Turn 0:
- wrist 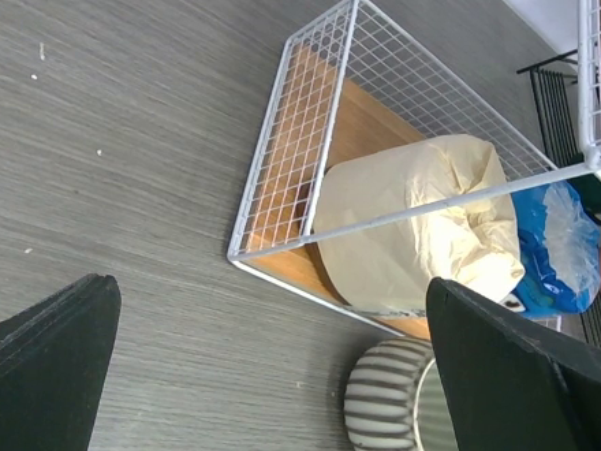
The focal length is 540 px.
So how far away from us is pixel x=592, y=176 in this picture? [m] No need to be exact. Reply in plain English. I'd estimate 0.66 metres.
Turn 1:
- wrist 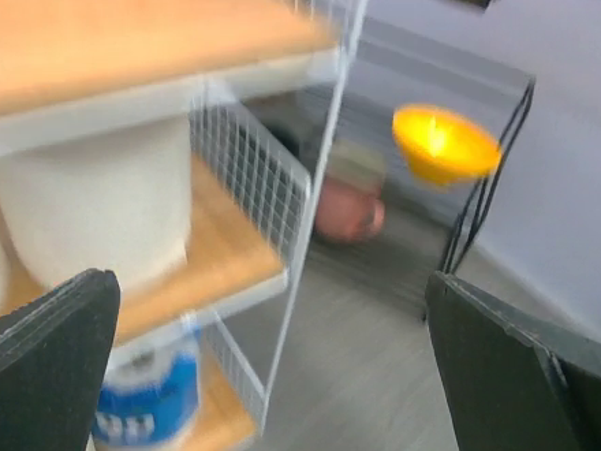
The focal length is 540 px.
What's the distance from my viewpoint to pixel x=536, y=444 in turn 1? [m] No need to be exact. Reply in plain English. I'd estimate 0.09 metres.
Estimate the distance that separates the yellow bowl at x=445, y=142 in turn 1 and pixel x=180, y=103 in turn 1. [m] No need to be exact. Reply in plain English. Close to 0.47 metres.
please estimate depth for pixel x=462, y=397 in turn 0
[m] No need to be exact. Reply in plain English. I'd estimate 0.12 metres.
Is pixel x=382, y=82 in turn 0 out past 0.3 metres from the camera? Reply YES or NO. YES
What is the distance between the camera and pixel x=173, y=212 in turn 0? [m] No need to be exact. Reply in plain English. About 0.35 metres from the camera.
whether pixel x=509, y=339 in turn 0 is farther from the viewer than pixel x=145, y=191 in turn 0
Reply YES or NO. NO
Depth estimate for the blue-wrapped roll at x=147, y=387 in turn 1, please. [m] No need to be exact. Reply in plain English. About 0.40 metres.
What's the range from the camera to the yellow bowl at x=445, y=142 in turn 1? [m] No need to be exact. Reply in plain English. About 0.62 metres.
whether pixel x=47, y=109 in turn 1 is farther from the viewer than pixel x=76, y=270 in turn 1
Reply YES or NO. NO
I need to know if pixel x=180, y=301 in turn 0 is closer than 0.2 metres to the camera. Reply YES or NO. NO
